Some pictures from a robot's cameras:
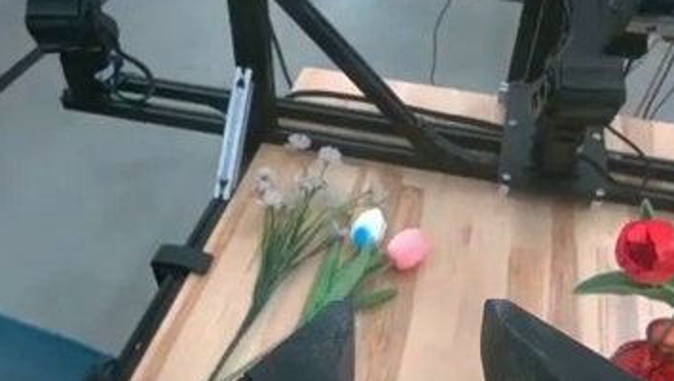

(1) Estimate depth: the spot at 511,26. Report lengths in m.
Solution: roughly 2.694 meters
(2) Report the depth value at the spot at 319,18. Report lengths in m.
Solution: roughly 0.666 meters
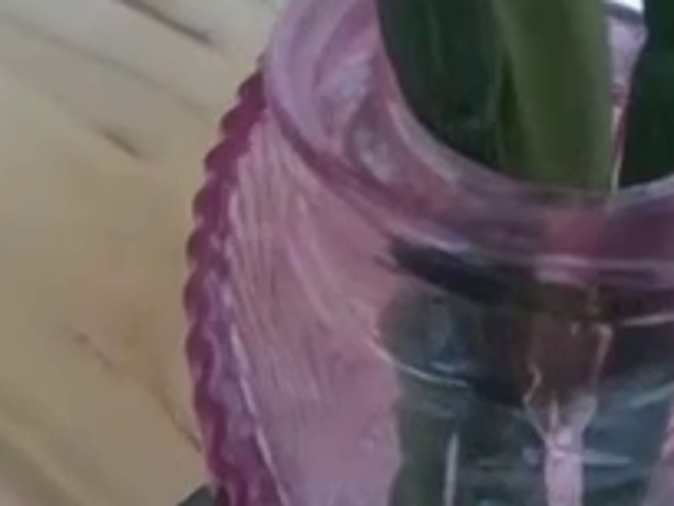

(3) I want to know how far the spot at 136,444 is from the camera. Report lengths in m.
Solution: roughly 0.162 meters
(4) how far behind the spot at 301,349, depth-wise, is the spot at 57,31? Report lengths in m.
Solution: roughly 0.159 meters
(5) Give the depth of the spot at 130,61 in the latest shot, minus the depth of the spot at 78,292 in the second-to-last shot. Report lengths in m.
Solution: -1.436 meters
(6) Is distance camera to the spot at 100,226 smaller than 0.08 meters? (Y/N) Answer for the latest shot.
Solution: N
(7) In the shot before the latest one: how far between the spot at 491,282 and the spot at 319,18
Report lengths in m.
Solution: roughly 0.331 meters
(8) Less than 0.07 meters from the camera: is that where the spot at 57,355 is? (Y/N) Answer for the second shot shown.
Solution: N
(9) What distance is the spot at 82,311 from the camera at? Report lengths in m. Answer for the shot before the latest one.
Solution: roughly 1.618 meters
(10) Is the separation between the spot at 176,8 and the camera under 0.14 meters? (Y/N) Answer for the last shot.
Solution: N
